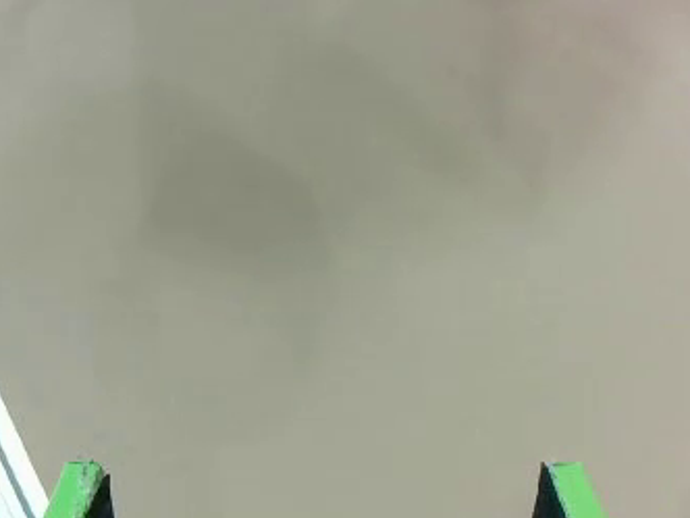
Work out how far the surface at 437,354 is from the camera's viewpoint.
Roughly 42.5 centimeters.

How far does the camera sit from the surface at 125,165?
Its depth is about 46.1 centimeters.

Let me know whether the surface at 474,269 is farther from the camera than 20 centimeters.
Yes.

